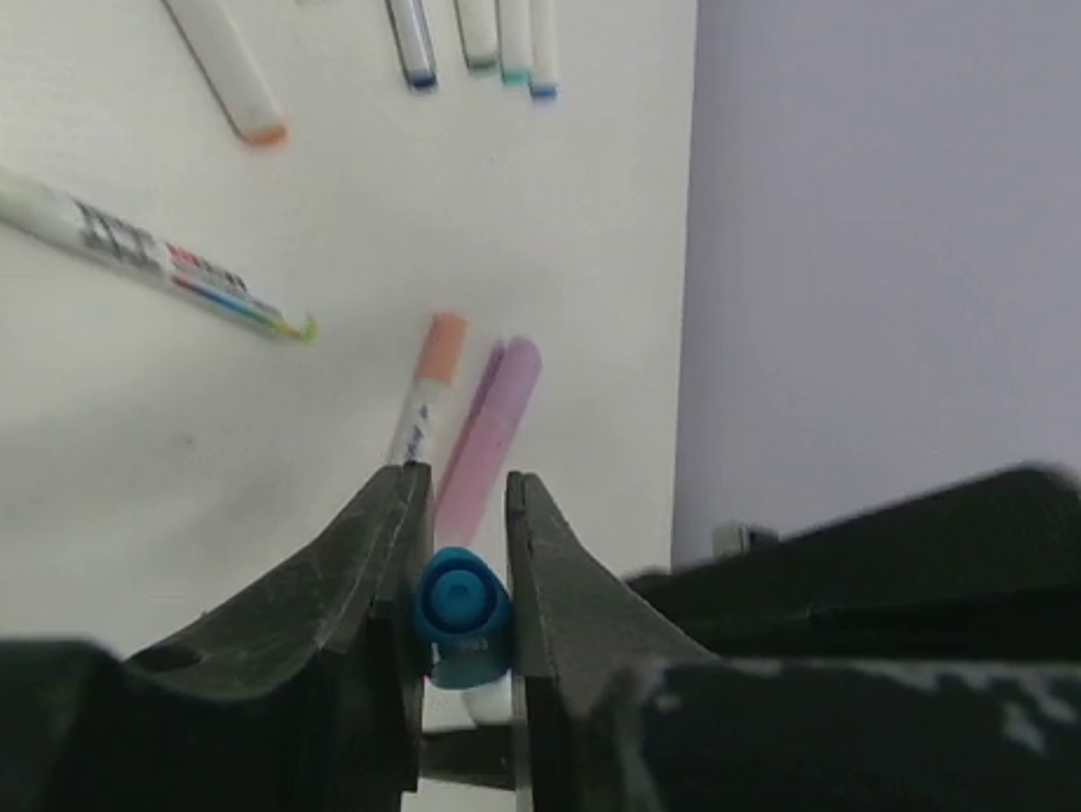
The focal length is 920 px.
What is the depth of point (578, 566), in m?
0.100
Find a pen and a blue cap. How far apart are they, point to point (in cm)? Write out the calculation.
Pen: pixel (15, 200), depth ~ 18.6 cm
Blue cap: pixel (465, 611), depth ~ 11.0 cm
Gap in the image plane ~ 11.5 cm
Depth gap = 18.6 - 11.0 = 7.6 cm
Straight-line distance = sqrt(gap in the image plane**2 + depth gap**2) = sqrt(11.5**2 + 7.6**2) = 13.8 cm
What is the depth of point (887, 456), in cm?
77.1
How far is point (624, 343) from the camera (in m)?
0.625
